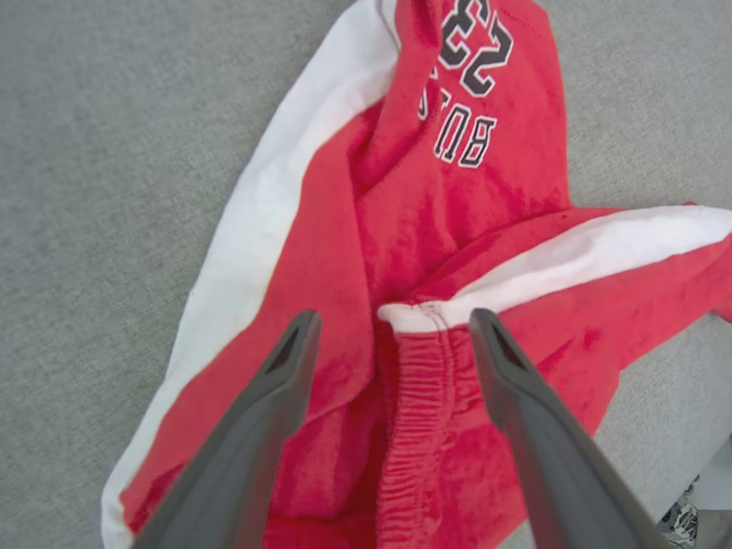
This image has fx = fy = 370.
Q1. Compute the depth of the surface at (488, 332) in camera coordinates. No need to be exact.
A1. 0.09 metres

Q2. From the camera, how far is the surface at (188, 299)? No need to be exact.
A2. 0.14 metres

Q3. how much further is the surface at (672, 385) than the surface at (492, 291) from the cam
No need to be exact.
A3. 0.09 metres

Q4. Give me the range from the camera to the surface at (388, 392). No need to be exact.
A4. 0.12 metres

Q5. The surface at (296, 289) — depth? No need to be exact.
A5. 0.14 metres

